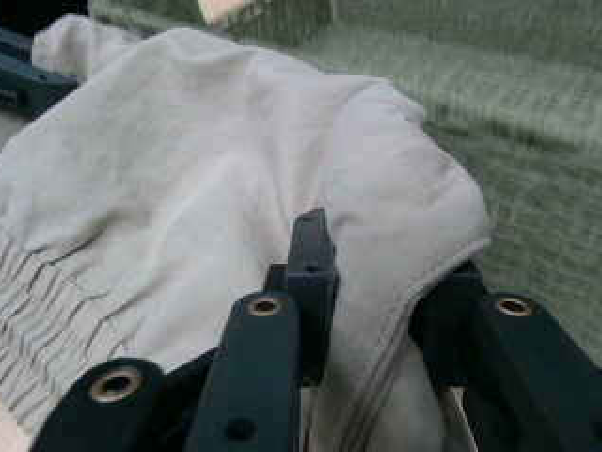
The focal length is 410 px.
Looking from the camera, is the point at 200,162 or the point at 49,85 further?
the point at 49,85

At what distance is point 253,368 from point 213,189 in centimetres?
9.5

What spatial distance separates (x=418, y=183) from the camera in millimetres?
83

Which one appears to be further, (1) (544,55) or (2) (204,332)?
(1) (544,55)

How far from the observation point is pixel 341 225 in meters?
0.09

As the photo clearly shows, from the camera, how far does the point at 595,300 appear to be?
0.524ft

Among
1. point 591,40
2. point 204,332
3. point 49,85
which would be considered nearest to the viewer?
point 204,332

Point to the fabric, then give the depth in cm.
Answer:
(211, 153), 15.9 cm

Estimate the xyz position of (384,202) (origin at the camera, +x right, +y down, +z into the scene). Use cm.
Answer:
(1.7, -0.5, 8.2)

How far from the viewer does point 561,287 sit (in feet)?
0.55

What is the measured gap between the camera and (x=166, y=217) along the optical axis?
6.18 inches

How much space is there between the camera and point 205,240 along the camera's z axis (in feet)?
0.42

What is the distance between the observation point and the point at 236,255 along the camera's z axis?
0.389 ft

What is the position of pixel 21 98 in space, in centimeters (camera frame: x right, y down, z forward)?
(-12.3, -5.6, 18.7)

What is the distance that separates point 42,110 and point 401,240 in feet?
0.59

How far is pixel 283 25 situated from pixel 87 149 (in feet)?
1.00

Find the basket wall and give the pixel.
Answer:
[587, 142]

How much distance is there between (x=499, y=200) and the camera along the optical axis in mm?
159

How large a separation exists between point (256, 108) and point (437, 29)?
12.43 inches
